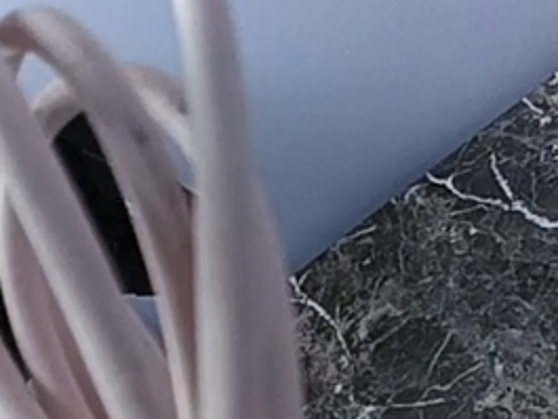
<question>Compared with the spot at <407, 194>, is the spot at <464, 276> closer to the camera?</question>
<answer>Yes.</answer>
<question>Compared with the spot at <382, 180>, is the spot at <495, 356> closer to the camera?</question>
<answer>Yes.</answer>
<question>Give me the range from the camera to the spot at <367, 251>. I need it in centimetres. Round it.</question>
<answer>Approx. 63 cm.</answer>
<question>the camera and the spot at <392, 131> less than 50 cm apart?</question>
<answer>No.</answer>
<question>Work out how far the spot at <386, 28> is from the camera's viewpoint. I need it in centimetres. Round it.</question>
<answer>Approx. 67 cm.</answer>
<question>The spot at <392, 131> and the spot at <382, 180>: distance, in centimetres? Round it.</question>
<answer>Approx. 5 cm.</answer>
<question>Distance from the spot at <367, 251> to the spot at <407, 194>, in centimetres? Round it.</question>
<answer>Approx. 7 cm.</answer>
